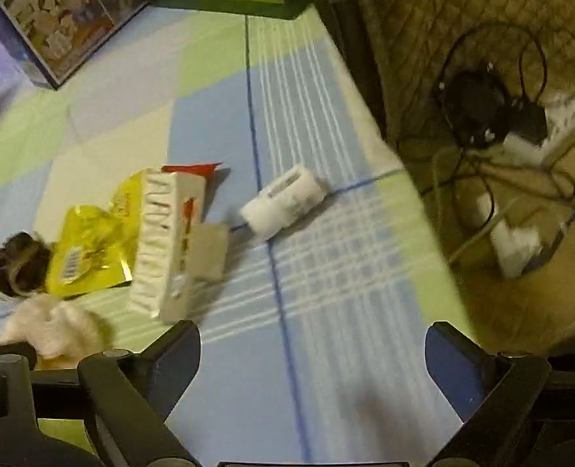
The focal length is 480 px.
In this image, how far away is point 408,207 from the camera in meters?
0.280

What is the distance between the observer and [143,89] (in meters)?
0.467

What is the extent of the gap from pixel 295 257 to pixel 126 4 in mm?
489

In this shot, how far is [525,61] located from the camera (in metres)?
0.660

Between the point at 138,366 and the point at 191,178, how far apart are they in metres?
0.187

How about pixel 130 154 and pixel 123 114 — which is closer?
pixel 130 154

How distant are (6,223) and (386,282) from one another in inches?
14.76

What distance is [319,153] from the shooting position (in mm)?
328

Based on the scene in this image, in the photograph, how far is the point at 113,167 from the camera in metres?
0.408

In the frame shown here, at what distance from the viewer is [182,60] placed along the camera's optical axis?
0.473m

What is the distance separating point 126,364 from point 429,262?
193mm

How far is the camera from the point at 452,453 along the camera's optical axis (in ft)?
0.202

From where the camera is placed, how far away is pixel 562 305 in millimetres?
509

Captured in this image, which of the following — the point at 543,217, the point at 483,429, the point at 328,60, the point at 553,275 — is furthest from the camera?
the point at 543,217

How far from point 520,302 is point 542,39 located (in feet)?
1.348

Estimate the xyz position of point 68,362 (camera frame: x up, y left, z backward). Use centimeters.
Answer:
(-7.8, 13.2, -26.6)

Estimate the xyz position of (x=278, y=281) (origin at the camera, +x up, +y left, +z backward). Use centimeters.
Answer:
(-2.8, 0.5, -28.3)

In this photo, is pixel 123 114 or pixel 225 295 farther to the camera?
pixel 123 114

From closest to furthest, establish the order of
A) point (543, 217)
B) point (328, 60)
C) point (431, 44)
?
1. point (328, 60)
2. point (543, 217)
3. point (431, 44)

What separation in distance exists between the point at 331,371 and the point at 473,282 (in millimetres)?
383

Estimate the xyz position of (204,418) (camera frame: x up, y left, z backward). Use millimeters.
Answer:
(-100, 45, -247)

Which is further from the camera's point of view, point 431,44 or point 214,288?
point 431,44

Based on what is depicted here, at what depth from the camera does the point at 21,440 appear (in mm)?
60
